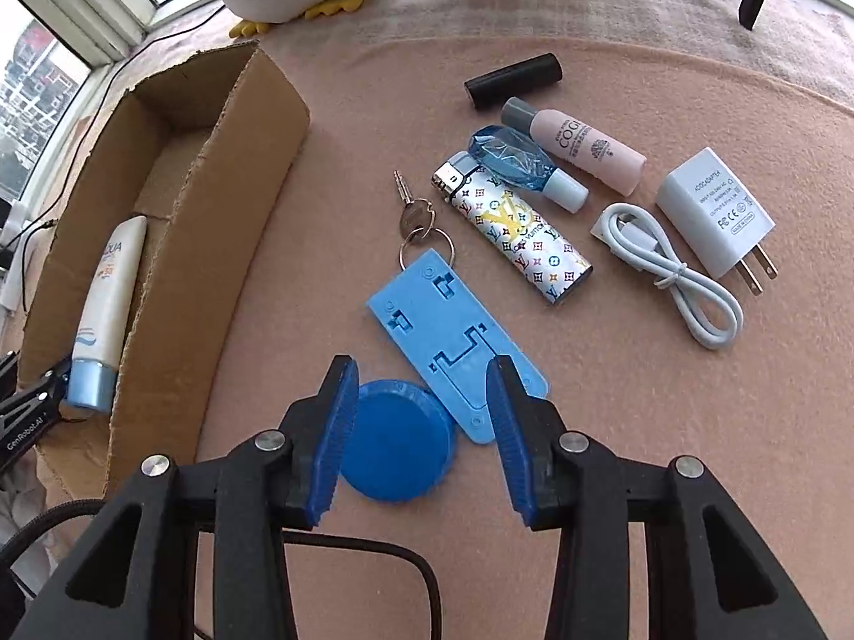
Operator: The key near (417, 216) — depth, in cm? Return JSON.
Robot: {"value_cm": 18.3}
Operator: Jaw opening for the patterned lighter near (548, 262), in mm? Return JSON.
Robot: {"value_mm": 22}
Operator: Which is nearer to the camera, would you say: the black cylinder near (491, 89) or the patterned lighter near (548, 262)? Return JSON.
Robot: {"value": "patterned lighter"}
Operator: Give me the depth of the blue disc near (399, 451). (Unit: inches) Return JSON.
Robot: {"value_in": 5.4}
